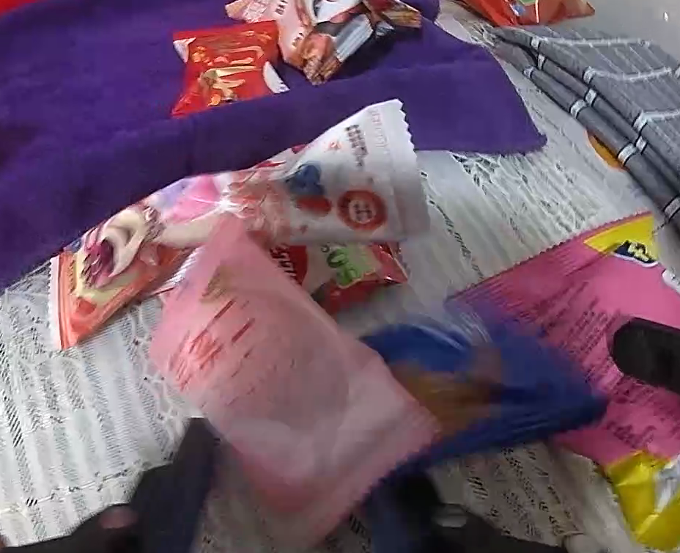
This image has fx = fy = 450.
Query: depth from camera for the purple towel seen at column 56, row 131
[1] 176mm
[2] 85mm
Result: 1
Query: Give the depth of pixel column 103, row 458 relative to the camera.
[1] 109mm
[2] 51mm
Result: 1
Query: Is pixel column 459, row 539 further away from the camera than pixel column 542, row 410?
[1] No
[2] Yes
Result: 1
